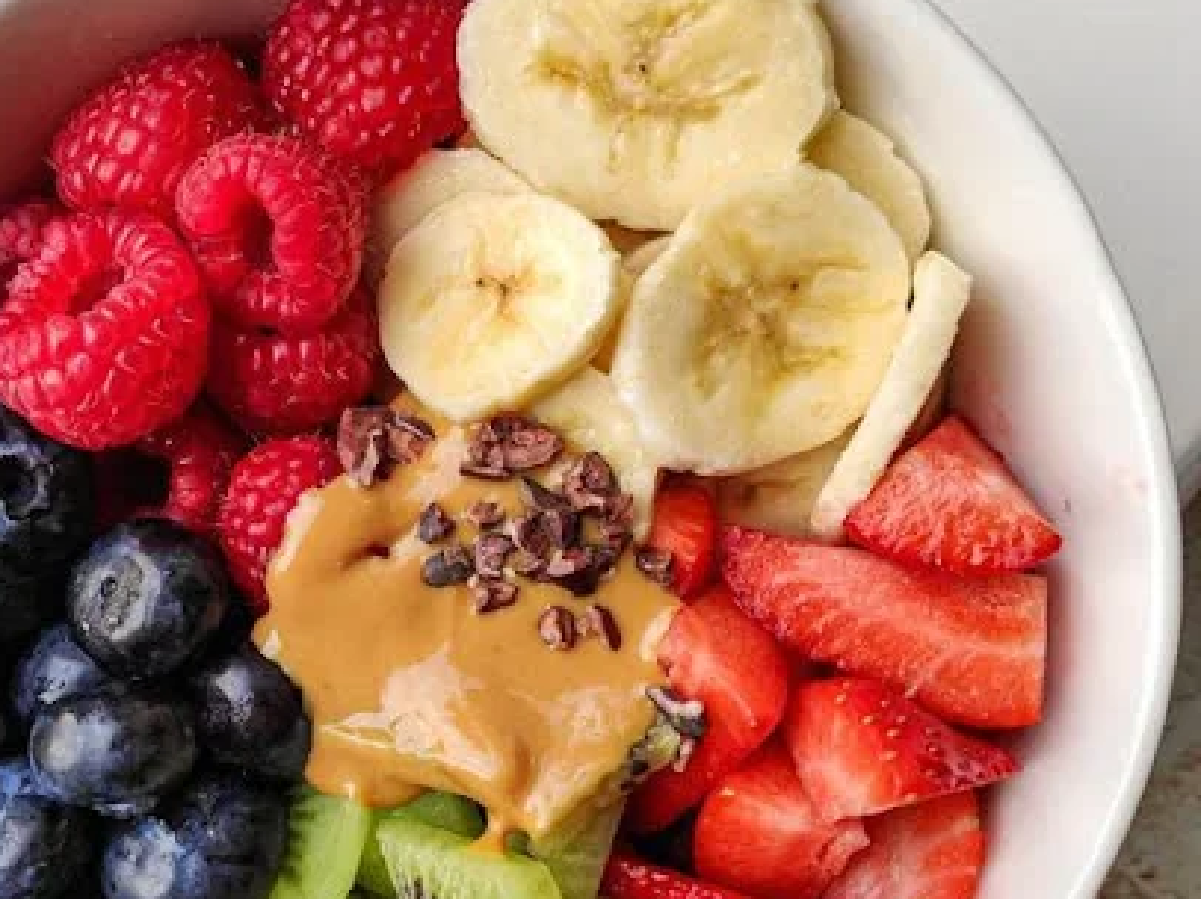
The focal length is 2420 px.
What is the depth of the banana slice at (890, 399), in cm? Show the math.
Edge pixels: (951, 259), (828, 541)
Physical span ≈ 3.2 cm
Span in pixels = √((951 - 828)² + (541 - 259)²) = 308 px
Distance = focal length · physical span / span in pixels = 2420 · 3.2 / 308 = 25.1 cm
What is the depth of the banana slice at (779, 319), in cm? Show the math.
Edge pixels: (760, 178), (760, 469)
Physical span ≈ 3.1 cm
Span in pixels = 469 - 178 = 291 px
Distance = focal length · physical span / span in pixels = 2420 · 3.1 / 291 = 25.8 cm
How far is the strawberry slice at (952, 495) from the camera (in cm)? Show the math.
Edge pixels: (930, 429), (1042, 564)
Physical span ≈ 1.8 cm
Span in pixels = √((1042 - 930)² + (564 - 429)²) = 175 px
Distance = focal length · physical span / span in pixels = 2420 · 1.8 / 175 = 24.9 cm
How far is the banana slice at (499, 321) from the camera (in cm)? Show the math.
Edge pixels: (376, 306), (619, 306)
Physical span ≈ 2.6 cm
Span in pixels = 619 - 376 = 243 px
Distance = focal length · physical span / span in pixels = 2420 · 2.6 / 243 = 25.9 cm
